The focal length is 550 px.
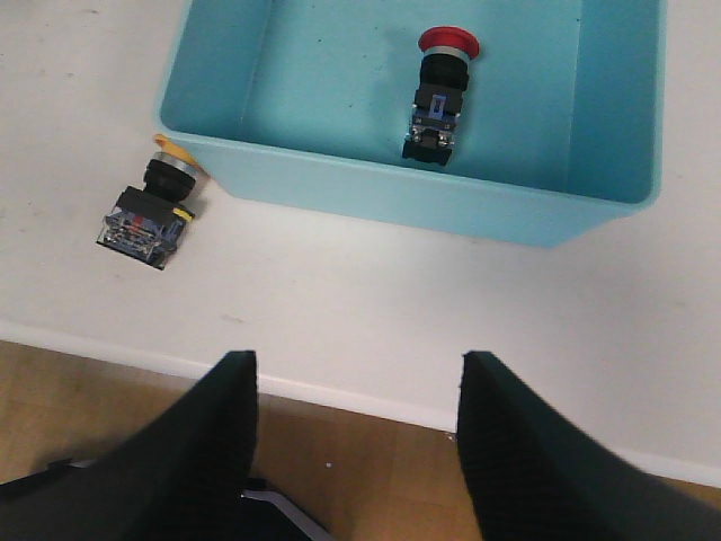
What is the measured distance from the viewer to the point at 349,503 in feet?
3.288

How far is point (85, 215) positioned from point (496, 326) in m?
0.272

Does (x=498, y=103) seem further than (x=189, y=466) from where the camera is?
Yes

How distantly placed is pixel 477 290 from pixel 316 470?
0.773m

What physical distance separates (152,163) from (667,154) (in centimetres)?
33.2

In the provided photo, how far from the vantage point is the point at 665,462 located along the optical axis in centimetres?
33.1

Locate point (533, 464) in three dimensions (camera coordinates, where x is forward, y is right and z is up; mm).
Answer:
(76, 24, -28)

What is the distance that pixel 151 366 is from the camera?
0.344 meters

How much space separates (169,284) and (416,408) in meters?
0.172

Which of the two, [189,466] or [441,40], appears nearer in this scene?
[189,466]

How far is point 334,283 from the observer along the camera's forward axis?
0.353 m

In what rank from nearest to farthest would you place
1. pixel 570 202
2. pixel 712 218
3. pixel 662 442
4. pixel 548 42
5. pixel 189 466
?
1. pixel 189 466
2. pixel 570 202
3. pixel 662 442
4. pixel 712 218
5. pixel 548 42

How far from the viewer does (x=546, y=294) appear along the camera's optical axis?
35.1cm

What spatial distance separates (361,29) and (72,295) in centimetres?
26.1

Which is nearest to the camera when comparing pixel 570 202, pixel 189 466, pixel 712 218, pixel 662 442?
pixel 189 466

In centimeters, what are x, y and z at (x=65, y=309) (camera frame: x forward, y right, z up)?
(34.8, -18.1, -3.2)

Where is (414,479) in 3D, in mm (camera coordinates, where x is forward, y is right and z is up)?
(1010, 103, -402)

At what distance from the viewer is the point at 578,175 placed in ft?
1.147

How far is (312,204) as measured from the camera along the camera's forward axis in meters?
0.346

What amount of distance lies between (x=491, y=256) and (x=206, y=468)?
0.974ft

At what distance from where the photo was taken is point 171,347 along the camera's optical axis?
343 mm

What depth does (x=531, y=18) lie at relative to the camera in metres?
0.399

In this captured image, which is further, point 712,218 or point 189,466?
point 712,218
